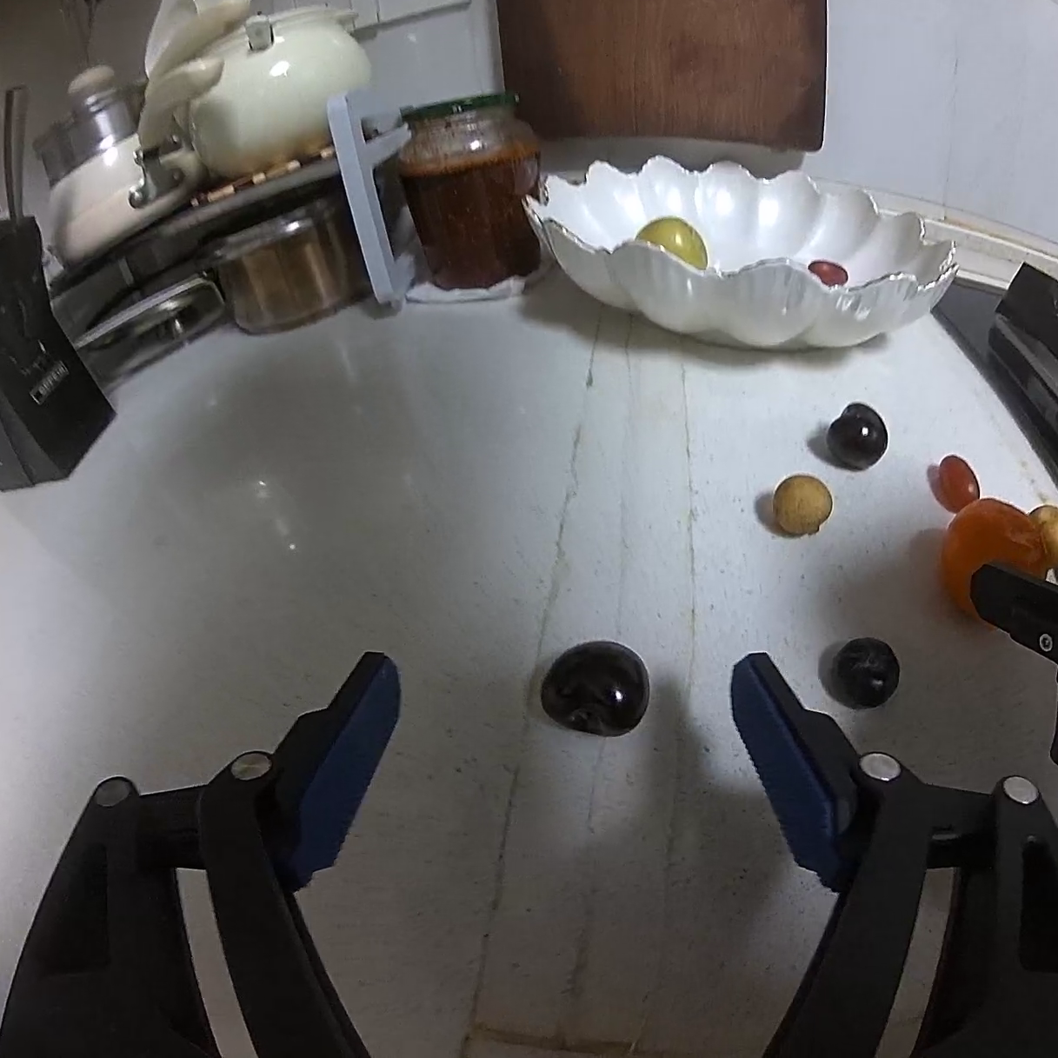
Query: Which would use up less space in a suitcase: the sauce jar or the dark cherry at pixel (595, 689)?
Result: the dark cherry
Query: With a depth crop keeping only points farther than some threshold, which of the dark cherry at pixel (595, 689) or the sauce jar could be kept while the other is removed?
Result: the sauce jar
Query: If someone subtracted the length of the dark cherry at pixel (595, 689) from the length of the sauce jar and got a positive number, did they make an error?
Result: no
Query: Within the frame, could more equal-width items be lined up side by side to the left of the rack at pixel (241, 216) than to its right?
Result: no
